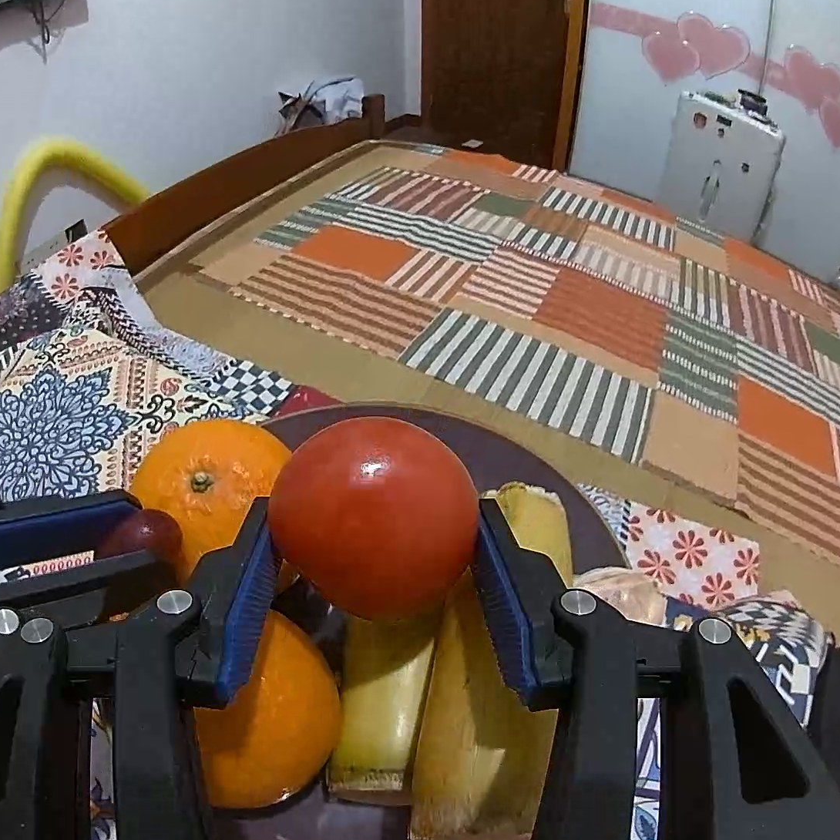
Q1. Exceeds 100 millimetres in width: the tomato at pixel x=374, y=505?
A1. No

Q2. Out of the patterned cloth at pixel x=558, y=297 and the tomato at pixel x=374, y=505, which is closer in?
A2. The tomato

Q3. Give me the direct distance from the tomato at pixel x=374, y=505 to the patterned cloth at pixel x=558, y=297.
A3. About 621 millimetres

